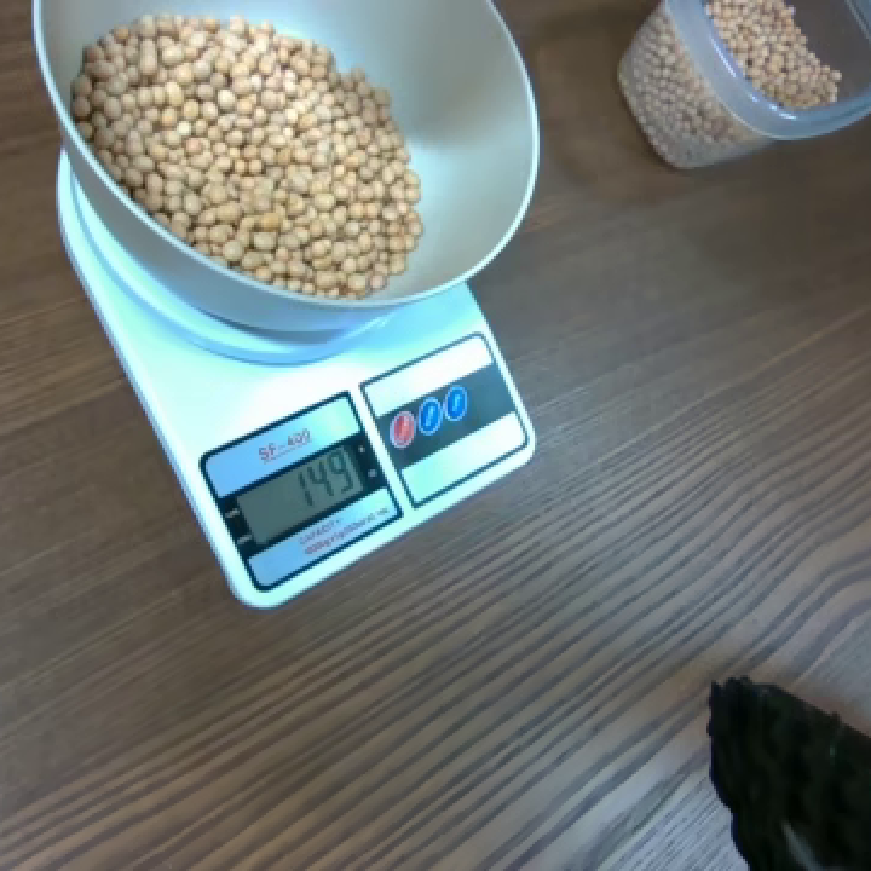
> how far is the bowl at column 431, row 47 off the gripper centerline, left or right?
right by 0.025m
> Estimate how far from the lens the scale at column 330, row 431 is.
0.307m
> Does the scale lie left or right of the jaws?
left
> In the wrist cam view, is the bowl at column 431, row 47 up or down from where the gripper points, and by how much?
up by 0.075m
